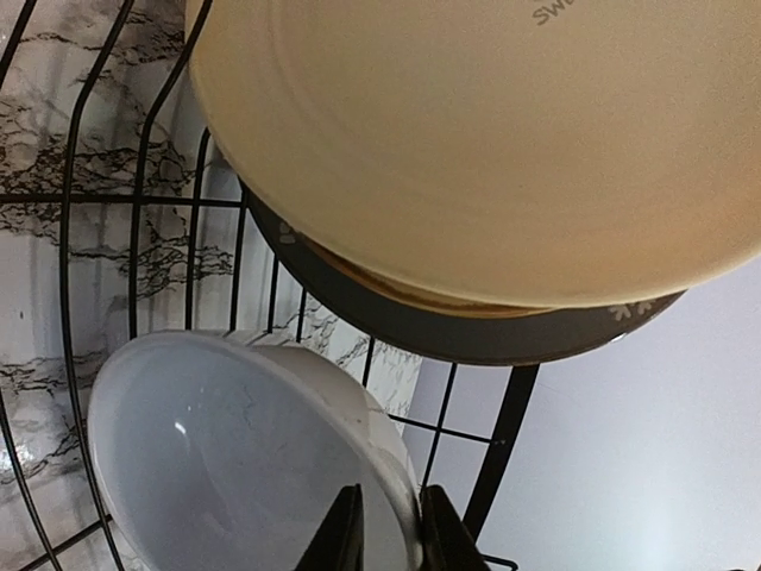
Would a gripper nudging the white bowl seen at x=226, y=445 straight to the image's closest side edge push it right or left?
left
From which side should air be blown at the white bowl seen at x=226, y=445 to move it away from the photo's middle, left or right?
right
